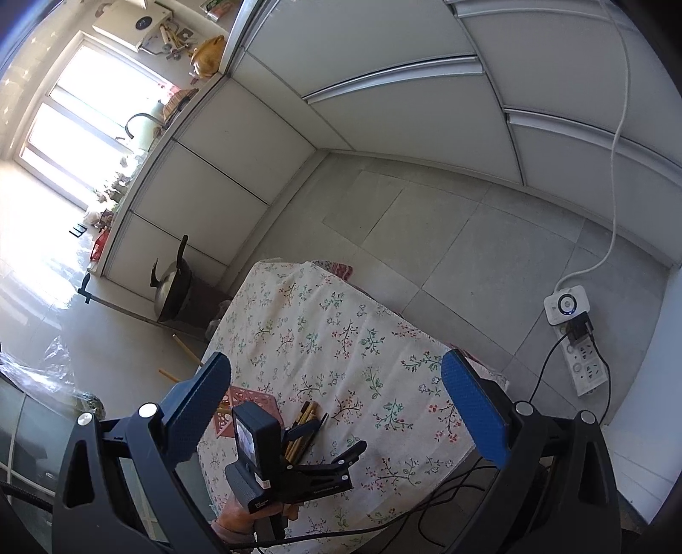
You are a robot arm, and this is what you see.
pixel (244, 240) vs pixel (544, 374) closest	pixel (544, 374)
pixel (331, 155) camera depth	132.5 cm
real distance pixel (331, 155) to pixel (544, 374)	136.8 cm
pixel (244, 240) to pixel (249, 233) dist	4.8 cm
